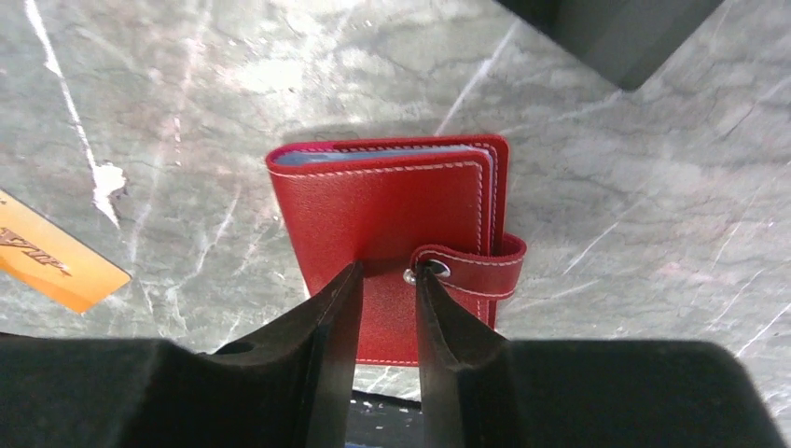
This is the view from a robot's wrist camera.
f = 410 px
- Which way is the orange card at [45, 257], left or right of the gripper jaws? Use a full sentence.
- From the hand's current position, the orange card at [45, 257] is to the left.
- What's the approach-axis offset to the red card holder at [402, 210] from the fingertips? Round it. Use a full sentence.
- For the fingertips to be even with the red card holder at [402, 210], the arm must advance 1cm.
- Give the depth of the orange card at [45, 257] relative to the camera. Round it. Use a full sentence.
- The orange card at [45, 257] appears at a camera distance of 19cm.
